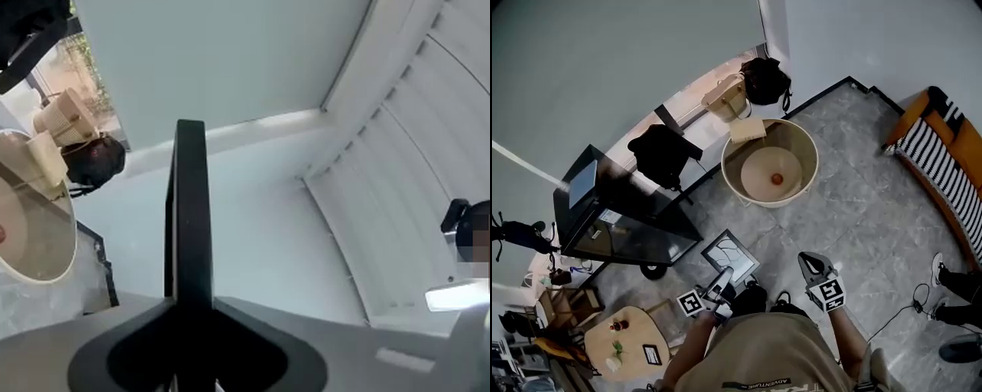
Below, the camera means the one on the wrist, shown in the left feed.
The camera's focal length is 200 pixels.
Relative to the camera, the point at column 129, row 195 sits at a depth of 1.40 metres.
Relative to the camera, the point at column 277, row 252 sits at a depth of 2.35 metres.
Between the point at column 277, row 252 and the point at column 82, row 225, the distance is 2.12 metres.
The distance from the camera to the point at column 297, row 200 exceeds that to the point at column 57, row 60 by 2.00 metres.
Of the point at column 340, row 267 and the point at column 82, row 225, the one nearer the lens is the point at column 82, row 225.
